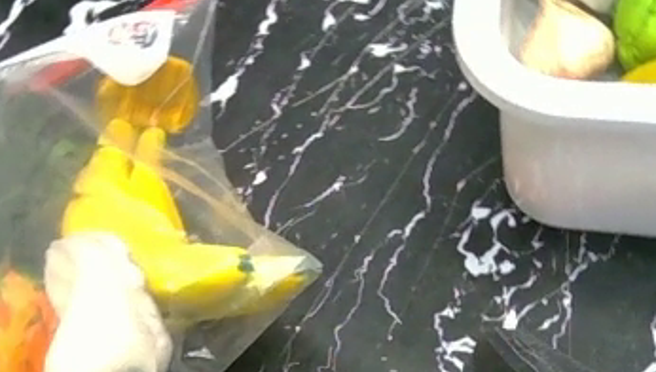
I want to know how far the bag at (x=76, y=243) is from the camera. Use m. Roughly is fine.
Its depth is about 0.35 meters.
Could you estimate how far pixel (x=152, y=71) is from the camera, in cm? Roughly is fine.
Pixel (x=152, y=71) sits about 41 centimeters away.
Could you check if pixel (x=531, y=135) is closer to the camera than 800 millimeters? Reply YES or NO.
YES
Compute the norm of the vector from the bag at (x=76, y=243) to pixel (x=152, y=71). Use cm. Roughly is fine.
Looks like 11 centimeters.
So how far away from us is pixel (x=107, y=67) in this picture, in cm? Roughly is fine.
Close to 41 centimeters.
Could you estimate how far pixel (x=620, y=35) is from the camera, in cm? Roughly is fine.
Looks like 43 centimeters.
